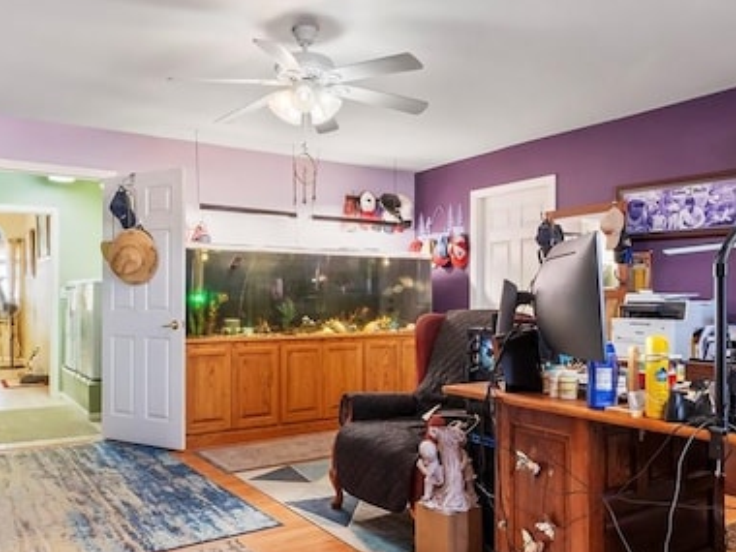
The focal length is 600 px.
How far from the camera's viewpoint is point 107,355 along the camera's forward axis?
4616 mm

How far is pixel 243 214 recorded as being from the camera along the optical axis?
209 inches

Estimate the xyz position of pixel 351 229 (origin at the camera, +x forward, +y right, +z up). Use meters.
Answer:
(5.97, -0.18, 0.46)

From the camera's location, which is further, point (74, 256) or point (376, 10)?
point (74, 256)

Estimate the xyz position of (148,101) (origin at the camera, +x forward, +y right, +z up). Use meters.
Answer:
(3.98, -1.49, 1.17)

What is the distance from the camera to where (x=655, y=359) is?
1.78 meters

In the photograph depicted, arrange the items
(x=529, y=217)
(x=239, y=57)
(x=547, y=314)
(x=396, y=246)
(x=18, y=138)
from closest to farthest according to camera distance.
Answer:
(x=547, y=314)
(x=239, y=57)
(x=18, y=138)
(x=529, y=217)
(x=396, y=246)

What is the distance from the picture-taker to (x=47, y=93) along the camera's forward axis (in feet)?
12.3

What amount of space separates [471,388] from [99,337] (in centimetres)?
410

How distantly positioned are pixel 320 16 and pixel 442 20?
1.89 ft

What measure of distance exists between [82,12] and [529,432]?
264 centimetres

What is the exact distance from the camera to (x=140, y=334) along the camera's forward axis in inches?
176

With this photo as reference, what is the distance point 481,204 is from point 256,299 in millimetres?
2285

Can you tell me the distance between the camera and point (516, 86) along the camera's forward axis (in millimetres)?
3859

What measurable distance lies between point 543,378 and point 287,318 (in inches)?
130

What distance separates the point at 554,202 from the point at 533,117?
790 mm

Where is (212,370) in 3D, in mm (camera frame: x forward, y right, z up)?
(4519, -1203, -730)

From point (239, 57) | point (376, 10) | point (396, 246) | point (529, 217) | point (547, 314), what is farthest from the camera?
point (396, 246)

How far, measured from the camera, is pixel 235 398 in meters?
4.62

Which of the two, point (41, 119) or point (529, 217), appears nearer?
point (41, 119)

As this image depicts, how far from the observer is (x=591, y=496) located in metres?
2.02

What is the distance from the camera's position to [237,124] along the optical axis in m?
4.60

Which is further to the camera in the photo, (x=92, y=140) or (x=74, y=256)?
(x=74, y=256)
